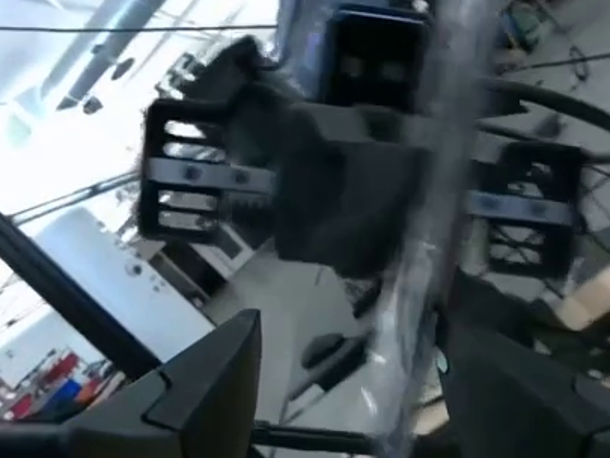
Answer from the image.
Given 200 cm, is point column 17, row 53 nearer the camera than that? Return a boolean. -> False
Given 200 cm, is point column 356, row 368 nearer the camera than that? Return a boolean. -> True
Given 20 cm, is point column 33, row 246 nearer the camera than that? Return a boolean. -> False
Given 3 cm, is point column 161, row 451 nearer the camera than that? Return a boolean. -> False
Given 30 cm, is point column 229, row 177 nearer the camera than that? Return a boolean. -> True
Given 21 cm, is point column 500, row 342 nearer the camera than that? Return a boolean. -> True
